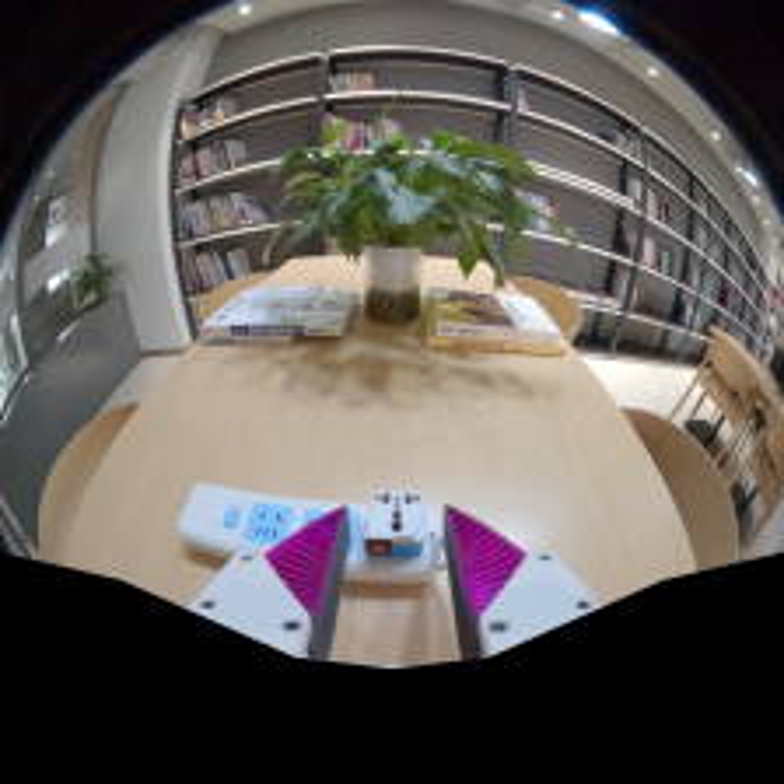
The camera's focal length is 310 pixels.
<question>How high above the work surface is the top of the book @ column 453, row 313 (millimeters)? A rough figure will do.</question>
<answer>Its top is 43mm up.</answer>
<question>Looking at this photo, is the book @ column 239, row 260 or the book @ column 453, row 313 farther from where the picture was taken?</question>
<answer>The book @ column 239, row 260 lies farther out.</answer>
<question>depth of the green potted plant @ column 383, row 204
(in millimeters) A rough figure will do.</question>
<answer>Around 294mm.</answer>
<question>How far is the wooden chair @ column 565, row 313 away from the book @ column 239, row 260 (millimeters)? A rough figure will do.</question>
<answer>Estimated: 1976mm.</answer>
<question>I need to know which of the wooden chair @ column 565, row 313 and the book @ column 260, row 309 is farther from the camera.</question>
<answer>The wooden chair lies farther out.</answer>
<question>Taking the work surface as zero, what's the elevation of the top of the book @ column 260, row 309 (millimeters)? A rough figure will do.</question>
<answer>Its top is 36mm up.</answer>
